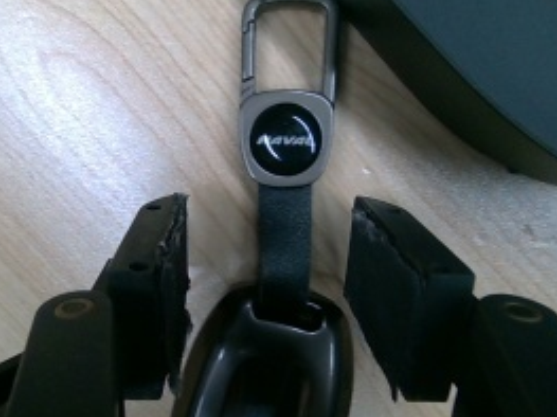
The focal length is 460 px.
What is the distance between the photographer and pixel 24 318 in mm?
116

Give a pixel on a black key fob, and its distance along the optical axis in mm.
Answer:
(261, 394), 85 mm

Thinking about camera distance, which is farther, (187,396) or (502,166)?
(502,166)

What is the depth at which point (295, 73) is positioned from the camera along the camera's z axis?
0.11m

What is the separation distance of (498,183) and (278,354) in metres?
0.07

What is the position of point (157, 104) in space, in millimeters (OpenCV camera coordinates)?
(-29, -25, 107)

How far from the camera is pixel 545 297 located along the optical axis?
0.12 m

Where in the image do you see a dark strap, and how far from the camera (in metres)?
[286, 246], 0.089 metres

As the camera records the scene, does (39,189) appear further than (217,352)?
Yes

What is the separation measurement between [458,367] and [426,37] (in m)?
0.05

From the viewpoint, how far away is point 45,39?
10.4cm

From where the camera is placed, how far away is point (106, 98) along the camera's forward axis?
0.349 ft

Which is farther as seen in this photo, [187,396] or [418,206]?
[418,206]

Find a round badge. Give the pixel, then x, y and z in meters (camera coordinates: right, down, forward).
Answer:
[282, 142], at (0.001, -0.012, 0.086)

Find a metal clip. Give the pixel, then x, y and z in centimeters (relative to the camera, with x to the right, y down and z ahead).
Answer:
(289, 37), at (0.2, -3.9, 10.5)

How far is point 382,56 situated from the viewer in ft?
0.34

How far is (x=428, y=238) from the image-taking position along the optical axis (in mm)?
81

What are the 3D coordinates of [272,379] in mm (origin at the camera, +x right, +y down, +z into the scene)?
(-1, 32, 86)

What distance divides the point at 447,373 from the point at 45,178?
97 mm

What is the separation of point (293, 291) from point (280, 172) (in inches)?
0.91

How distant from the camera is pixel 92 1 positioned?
0.10m
